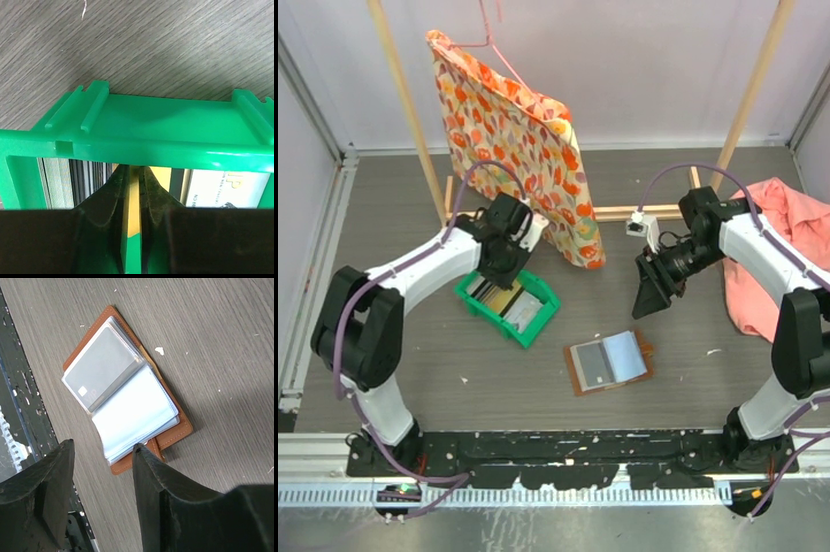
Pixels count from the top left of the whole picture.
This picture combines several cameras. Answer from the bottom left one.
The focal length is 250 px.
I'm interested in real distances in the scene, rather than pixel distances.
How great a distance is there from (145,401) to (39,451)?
0.217 m

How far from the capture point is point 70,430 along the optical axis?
1.076ft

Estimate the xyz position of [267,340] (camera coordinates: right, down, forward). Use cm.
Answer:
(10.0, -5.7, 20.3)

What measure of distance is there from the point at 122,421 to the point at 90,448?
0.263 feet

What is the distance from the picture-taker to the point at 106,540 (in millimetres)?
328

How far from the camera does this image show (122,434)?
256 millimetres

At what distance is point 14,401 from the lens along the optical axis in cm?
37.7

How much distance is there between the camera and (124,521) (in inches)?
12.05

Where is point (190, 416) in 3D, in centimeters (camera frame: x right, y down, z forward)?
(5.0, 0.1, 24.3)

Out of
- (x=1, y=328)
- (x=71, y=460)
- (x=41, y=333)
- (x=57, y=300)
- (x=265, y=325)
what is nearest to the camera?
(x=71, y=460)

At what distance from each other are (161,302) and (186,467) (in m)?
0.161

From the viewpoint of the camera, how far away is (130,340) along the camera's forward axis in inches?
9.93

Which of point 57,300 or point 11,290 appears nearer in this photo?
point 57,300

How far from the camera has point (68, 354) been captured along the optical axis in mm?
308

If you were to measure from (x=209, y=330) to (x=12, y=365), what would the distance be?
0.298 m

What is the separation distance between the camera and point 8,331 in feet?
1.189

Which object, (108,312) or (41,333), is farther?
(41,333)
